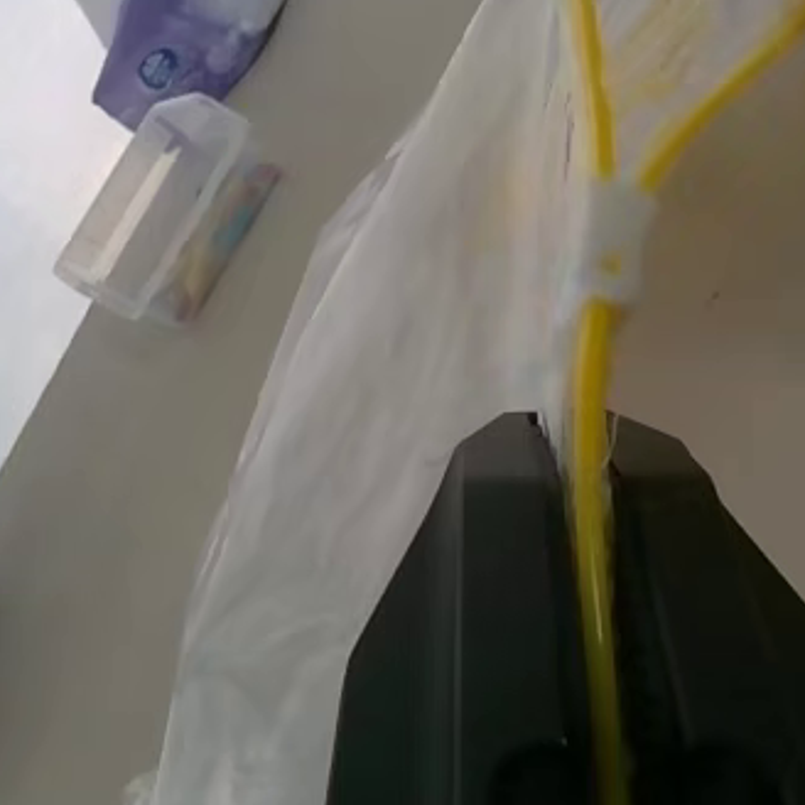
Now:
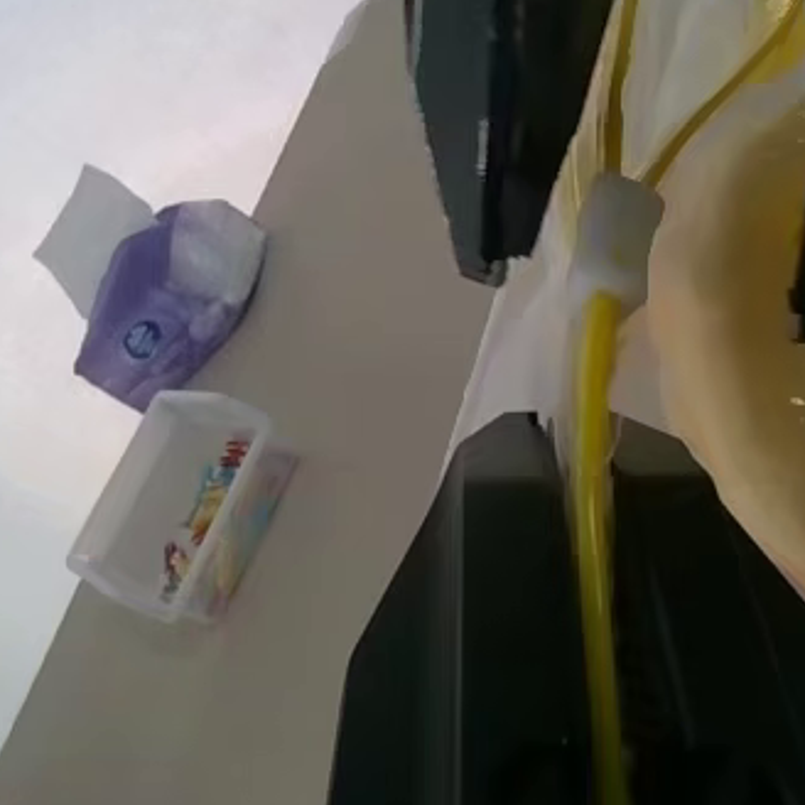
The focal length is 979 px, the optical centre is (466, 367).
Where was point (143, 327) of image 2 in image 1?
[159, 55]
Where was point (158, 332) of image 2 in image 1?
[174, 61]
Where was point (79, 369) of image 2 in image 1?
[97, 99]
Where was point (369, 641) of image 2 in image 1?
on the gripper
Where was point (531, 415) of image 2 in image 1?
on the gripper
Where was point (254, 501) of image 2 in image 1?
[231, 210]
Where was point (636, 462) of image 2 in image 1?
on the gripper
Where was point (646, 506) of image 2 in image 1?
on the gripper
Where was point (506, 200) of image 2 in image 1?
moved
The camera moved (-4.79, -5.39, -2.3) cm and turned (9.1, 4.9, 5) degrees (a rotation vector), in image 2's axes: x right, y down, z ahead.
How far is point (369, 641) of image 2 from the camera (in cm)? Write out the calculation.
In image 1: it moves with the camera, so can't triangulate
Depth by eye ~ 6.7 cm
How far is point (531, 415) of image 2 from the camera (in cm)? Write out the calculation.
In image 1: it moves with the camera, so can't triangulate
Depth by eye ~ 8.8 cm
